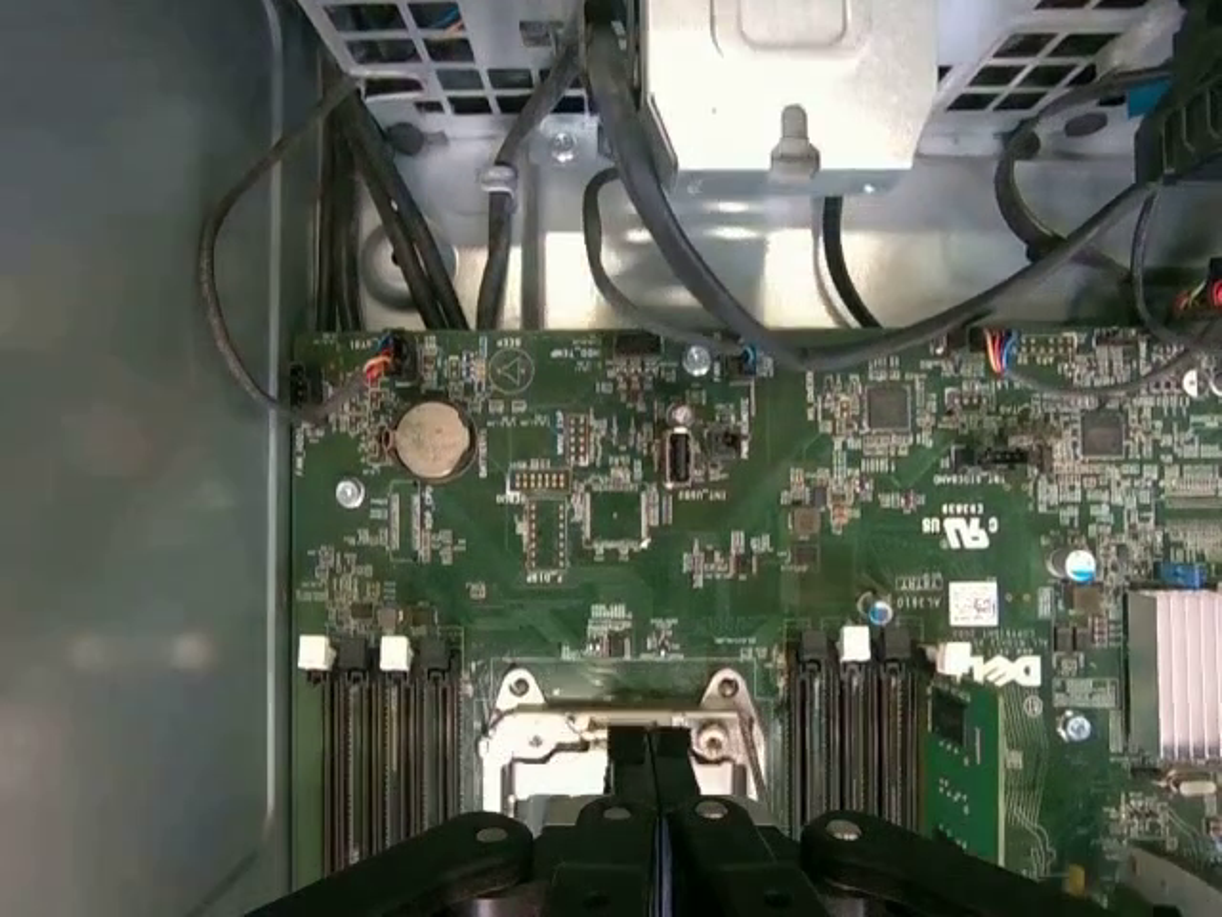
From the camera's view, does the coin battery @ 434,444 sit to the right or to the left of the motherboard @ 631,518? left
Based on the image, is the coin battery @ 434,444 less than 5 centimetres across? yes
